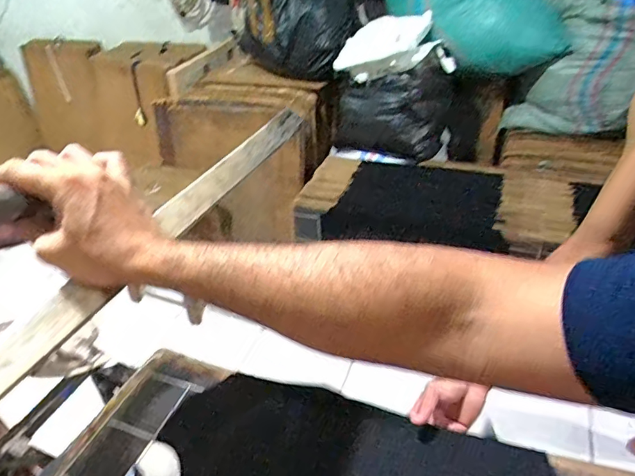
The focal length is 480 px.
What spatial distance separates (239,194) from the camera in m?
1.97

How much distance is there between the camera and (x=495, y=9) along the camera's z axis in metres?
1.53

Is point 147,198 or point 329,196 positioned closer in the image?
point 329,196

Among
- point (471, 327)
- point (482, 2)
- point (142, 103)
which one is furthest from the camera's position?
point (142, 103)

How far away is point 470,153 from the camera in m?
2.19

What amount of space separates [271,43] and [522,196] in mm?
1199

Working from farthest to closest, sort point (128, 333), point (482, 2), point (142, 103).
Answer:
point (142, 103)
point (482, 2)
point (128, 333)

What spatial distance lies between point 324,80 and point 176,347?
1.27 metres

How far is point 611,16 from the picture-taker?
169.0 cm

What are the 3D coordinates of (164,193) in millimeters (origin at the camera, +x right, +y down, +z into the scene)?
(-603, -176, 1882)

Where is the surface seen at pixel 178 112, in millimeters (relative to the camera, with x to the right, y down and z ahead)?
(-566, -514, 1946)

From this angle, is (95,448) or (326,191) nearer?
(95,448)

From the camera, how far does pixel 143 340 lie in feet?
3.48

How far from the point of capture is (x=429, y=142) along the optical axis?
1.92 meters

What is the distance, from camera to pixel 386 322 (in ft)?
0.99

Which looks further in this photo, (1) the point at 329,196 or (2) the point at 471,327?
(1) the point at 329,196

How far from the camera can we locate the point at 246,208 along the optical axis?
2.01 meters

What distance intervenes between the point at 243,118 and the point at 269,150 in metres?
1.25

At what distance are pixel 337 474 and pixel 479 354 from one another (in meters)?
0.44

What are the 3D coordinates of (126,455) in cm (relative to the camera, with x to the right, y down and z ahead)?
(-29.5, 33.6, 73.5)

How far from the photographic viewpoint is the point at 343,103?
6.045 feet

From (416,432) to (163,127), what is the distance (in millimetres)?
1760

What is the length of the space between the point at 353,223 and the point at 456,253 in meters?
1.30
